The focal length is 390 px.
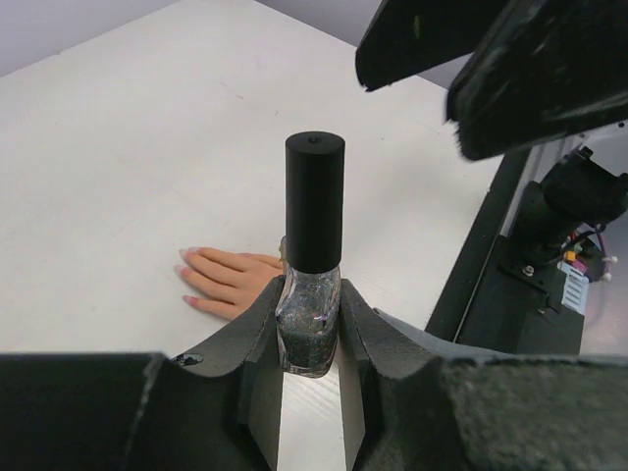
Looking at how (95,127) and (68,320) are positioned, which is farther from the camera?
(95,127)

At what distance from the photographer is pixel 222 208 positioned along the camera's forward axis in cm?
48.8

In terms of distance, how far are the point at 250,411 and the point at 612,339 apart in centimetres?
55.1

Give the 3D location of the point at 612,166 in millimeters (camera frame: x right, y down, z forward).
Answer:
(316, -80, 405)

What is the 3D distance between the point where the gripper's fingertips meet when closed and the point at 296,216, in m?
0.059

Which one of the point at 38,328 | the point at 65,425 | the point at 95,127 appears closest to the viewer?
the point at 65,425

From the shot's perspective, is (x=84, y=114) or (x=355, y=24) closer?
(x=84, y=114)

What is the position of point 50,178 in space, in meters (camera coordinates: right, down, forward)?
(-0.331, -0.079, 0.475)

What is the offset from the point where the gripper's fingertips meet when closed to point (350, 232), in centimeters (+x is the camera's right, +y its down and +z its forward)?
(4.7, -3.0, 34.8)

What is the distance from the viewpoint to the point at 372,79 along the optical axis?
12.0 centimetres

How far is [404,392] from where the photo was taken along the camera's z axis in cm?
4.4

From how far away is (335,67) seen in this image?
0.713 meters

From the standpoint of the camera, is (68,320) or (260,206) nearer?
(68,320)

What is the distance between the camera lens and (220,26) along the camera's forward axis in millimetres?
738

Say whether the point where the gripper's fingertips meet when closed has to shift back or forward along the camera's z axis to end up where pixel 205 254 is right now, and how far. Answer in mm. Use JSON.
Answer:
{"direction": "forward", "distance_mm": 285}

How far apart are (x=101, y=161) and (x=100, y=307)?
0.214 meters

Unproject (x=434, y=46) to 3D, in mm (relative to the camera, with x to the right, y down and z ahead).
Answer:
(36, -60, 117)

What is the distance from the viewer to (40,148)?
0.499m

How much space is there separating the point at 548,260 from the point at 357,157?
0.976 ft

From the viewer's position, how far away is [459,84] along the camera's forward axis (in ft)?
0.214

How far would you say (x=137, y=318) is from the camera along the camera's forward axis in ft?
1.285

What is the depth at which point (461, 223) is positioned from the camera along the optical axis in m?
0.538

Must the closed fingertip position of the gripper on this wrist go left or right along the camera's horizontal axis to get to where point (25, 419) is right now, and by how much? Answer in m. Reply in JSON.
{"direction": "left", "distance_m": 0.022}

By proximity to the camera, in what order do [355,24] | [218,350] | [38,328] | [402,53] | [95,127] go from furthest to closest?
[355,24], [95,127], [38,328], [402,53], [218,350]

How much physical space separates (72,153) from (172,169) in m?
0.131

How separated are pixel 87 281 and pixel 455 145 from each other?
0.562 metres

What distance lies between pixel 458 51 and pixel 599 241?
0.571 m
